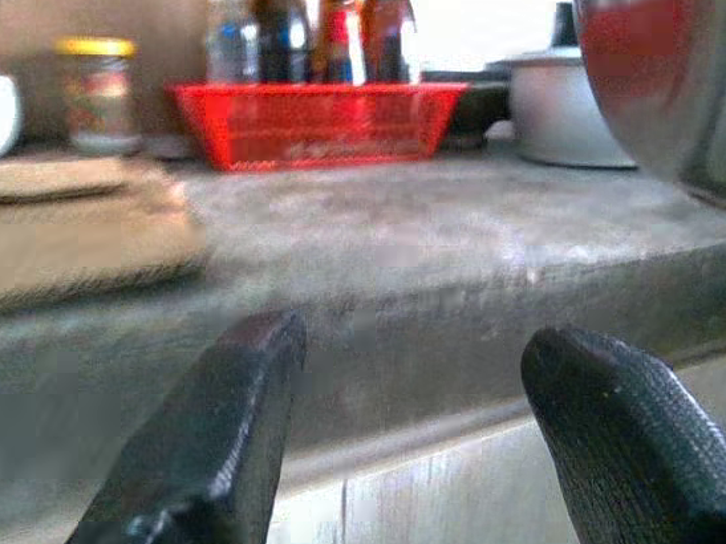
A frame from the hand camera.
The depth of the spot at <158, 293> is 23.3cm.
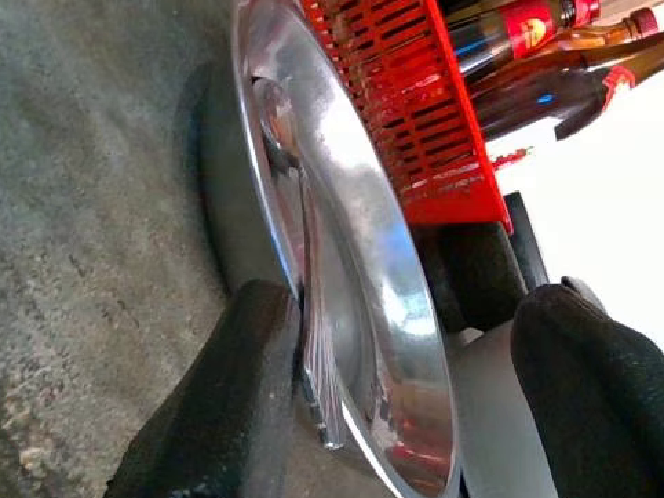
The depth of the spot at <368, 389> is 24.3cm.
